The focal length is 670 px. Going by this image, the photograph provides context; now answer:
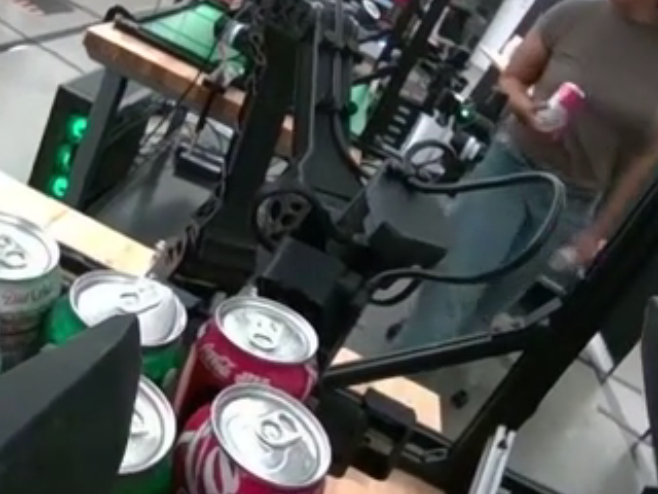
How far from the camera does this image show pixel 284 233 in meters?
0.471

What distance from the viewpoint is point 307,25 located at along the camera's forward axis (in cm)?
58.8

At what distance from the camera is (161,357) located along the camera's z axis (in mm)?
296

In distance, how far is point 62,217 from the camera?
859mm

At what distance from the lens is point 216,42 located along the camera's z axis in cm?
197.0

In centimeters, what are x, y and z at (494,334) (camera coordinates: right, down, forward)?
(16.6, 8.8, 69.2)

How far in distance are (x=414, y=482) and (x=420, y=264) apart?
1.296ft

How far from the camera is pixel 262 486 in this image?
0.821ft

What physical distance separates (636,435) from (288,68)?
3.085m

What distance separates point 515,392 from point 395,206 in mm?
351

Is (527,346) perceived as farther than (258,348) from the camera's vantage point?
Yes

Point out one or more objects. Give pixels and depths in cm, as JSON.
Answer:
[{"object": "person", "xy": [630, 62], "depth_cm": 176.6}]

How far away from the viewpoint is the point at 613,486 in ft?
8.835

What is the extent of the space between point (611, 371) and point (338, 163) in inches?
137.49

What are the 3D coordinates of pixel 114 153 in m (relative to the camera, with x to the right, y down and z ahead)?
(-0.737, -0.321, 2.228)

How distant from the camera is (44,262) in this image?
0.977 ft

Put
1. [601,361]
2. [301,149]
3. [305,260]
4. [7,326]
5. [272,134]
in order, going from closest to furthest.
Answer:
[7,326]
[305,260]
[301,149]
[272,134]
[601,361]

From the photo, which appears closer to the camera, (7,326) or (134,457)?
(134,457)
